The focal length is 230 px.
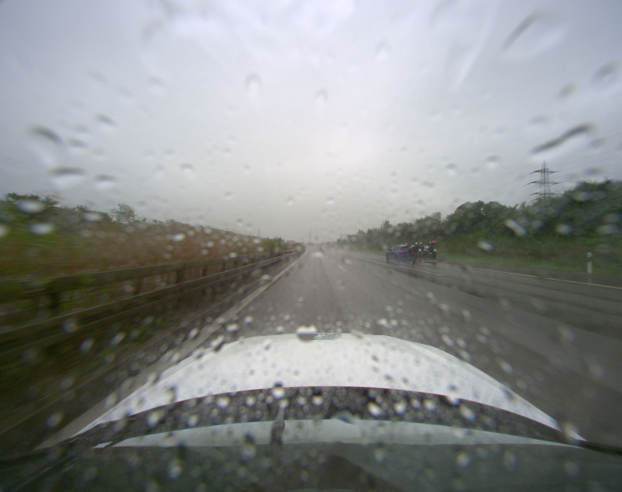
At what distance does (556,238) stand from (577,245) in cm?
164

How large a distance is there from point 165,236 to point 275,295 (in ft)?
11.4

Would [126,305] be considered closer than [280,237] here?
Yes

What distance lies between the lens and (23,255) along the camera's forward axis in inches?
106

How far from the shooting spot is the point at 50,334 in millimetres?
2542

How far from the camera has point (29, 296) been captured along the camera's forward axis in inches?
96.8

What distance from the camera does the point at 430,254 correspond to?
15.4 metres

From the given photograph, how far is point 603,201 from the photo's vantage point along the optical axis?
15.9m

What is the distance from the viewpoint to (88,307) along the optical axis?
3115 millimetres

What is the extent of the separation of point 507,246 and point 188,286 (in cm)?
2610

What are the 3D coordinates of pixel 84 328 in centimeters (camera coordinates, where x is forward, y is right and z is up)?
(292, -290, -104)

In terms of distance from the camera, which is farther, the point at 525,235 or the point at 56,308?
the point at 525,235

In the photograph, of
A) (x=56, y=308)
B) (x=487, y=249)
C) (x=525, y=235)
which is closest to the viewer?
(x=56, y=308)

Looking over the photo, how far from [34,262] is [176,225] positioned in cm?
323

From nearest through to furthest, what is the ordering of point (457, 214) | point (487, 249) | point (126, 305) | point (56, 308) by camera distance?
point (56, 308) → point (126, 305) → point (487, 249) → point (457, 214)

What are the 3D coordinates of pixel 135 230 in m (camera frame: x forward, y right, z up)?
(5.27, -4.06, 0.32)

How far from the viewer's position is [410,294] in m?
7.23

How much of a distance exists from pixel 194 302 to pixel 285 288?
3311 millimetres

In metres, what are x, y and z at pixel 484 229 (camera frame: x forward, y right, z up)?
(27.27, 19.80, 1.73)

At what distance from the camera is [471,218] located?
98.3 ft

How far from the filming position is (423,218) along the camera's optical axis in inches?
1720

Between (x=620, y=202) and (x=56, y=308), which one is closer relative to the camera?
(x=56, y=308)

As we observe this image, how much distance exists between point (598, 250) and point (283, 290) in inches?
772
